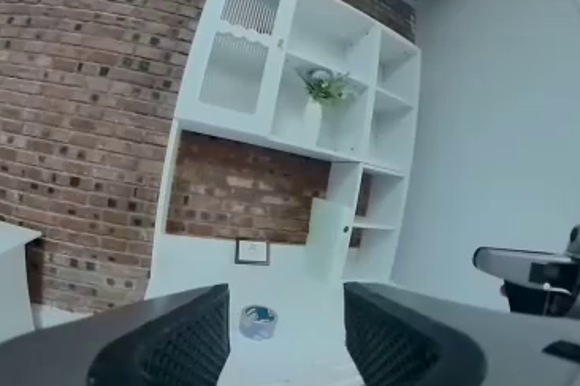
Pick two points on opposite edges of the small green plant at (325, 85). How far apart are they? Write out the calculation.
True size: about 15.4 cm
Opposite edges: (308, 91), (346, 79)
Apparent size = sqrt((346 - 308)^2 + (91 - 79)^2) = 40 px
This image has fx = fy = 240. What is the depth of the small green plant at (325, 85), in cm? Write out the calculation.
Depth = focal length * true size / apparent size = 240 * 15.4 / 40 = 92.4 cm
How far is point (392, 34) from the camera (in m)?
1.044
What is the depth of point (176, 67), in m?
0.987
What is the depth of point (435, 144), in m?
1.331
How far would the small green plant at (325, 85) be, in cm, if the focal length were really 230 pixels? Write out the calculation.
Depth = focal length * true size / apparent size = 230 * 15.4 / 40 = 88.5 cm
